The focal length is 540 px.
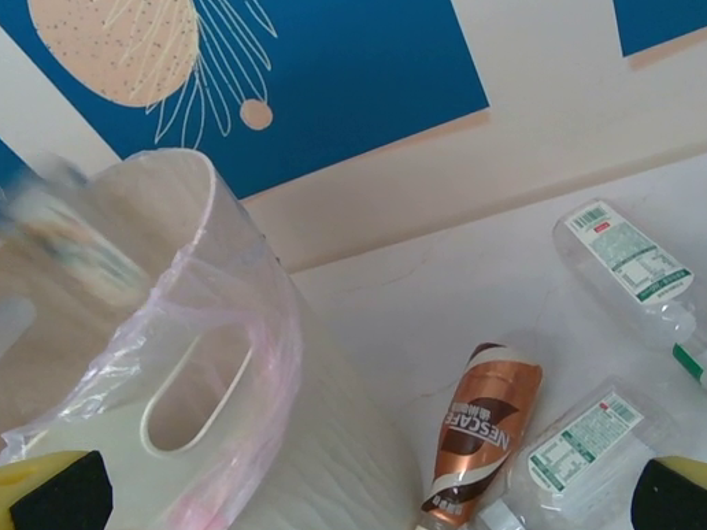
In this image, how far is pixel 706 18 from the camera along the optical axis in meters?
0.456

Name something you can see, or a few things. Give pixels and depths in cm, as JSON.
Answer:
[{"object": "white table", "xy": [476, 295], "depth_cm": 54.6}, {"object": "NESCAFE bottle", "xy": [482, 438], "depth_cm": 37.8}]

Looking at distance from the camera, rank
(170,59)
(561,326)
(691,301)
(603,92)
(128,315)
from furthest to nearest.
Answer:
1. (170,59)
2. (603,92)
3. (561,326)
4. (128,315)
5. (691,301)

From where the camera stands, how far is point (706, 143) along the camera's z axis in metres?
0.530

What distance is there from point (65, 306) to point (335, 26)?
1.108 ft

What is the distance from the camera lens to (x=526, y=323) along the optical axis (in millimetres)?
491

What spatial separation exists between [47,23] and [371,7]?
12.84 inches

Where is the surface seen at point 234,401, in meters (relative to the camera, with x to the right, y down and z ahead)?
(-0.053, 0.061, 0.238)

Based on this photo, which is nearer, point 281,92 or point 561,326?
point 561,326

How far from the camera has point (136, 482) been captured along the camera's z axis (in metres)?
0.211

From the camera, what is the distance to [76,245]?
40.4 cm

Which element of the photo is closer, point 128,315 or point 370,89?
point 128,315

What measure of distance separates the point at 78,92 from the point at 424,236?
16.46 inches

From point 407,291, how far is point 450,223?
105 millimetres

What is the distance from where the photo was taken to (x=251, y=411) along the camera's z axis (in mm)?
241

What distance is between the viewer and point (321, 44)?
1.711ft

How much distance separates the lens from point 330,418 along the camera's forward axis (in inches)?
11.90

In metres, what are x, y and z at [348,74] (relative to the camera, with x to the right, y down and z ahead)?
(-0.004, -0.187, 0.538)
